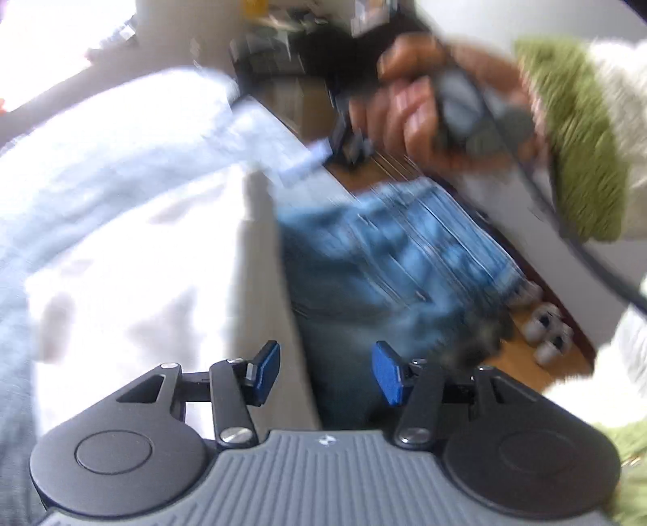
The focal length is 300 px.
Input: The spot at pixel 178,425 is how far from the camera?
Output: ~6.1cm
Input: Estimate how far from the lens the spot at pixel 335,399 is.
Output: ~19.3cm
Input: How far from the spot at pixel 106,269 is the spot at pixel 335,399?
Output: ~18.7cm
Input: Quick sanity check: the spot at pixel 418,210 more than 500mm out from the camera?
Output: No
